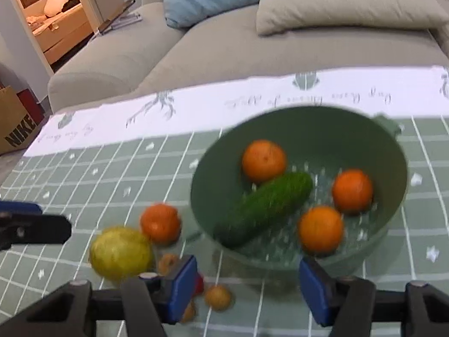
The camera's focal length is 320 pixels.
If the yellow lemon must leave the photo by the nearest side, which way does it travel, left or right?
left
In standard image pixel coordinates, would the check x(the yellow lemon) < x(the cucumber) pass?
yes
